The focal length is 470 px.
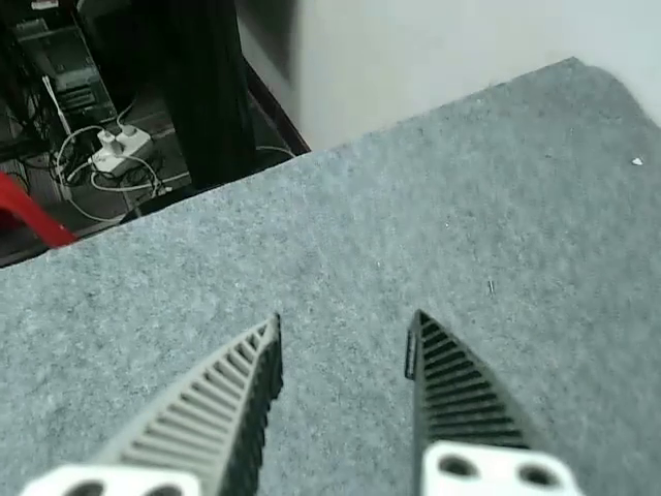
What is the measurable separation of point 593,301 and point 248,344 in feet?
0.989

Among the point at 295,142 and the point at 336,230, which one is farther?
the point at 295,142

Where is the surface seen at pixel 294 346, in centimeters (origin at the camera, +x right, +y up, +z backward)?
(-2.3, -5.9, -31.5)

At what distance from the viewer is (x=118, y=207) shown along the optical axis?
53.07 inches

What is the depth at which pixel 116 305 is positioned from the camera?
33.4cm

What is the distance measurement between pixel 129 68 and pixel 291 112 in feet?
2.108

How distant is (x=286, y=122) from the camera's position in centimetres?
131.4

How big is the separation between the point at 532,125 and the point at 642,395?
232 millimetres

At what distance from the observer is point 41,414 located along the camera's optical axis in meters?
0.300

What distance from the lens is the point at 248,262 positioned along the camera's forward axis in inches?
13.62

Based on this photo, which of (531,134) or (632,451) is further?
(531,134)

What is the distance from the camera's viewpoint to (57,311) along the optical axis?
1.090 ft

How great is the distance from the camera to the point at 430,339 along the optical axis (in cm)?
11.6

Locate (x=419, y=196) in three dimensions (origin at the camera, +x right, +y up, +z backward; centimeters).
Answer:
(7.3, 5.0, -37.5)

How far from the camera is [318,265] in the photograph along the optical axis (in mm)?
344

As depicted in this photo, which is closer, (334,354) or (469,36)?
(334,354)

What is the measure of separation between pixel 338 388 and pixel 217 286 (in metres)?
0.114
